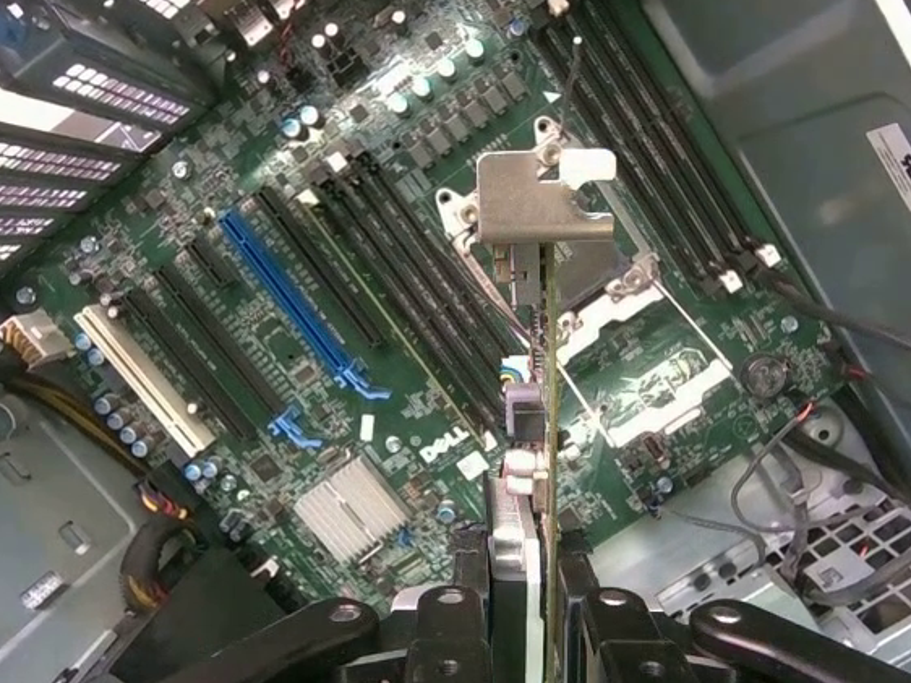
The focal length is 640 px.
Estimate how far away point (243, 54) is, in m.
0.28
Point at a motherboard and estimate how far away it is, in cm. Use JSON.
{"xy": [290, 320], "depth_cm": 31.1}
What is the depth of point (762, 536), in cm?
34.9
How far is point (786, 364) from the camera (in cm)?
31.3
